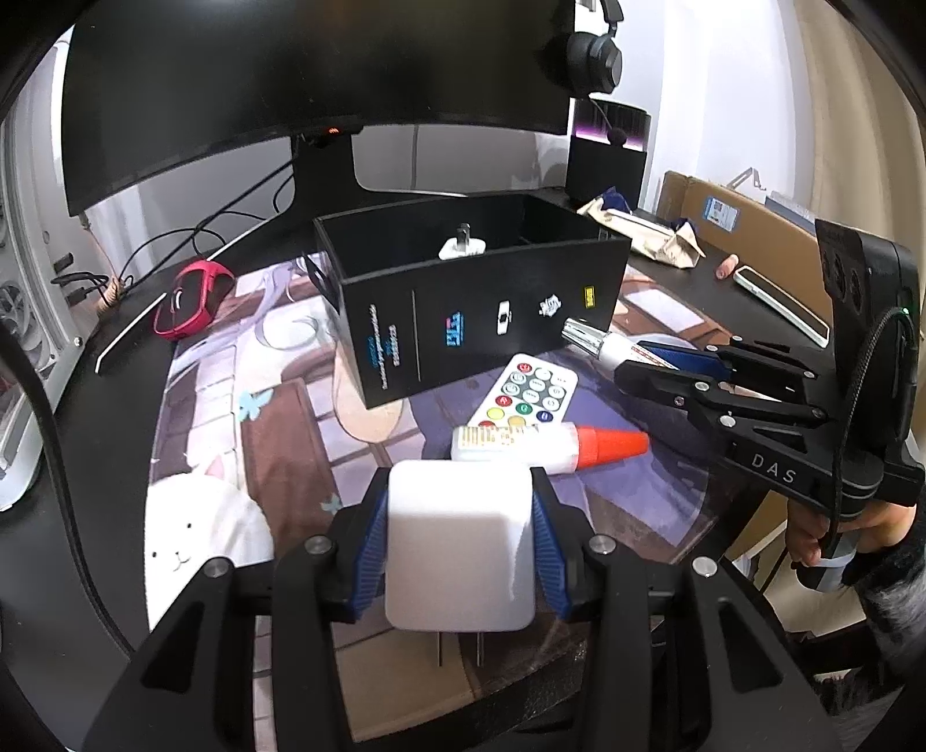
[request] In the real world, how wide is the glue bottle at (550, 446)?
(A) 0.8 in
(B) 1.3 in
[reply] A
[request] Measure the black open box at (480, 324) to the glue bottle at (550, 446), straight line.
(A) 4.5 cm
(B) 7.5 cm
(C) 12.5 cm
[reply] B
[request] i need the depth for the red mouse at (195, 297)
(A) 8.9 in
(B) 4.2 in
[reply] A
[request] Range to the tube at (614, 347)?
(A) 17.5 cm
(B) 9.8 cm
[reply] A
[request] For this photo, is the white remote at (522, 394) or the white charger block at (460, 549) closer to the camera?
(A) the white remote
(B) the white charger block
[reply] B
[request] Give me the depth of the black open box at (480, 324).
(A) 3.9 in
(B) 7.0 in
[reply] B
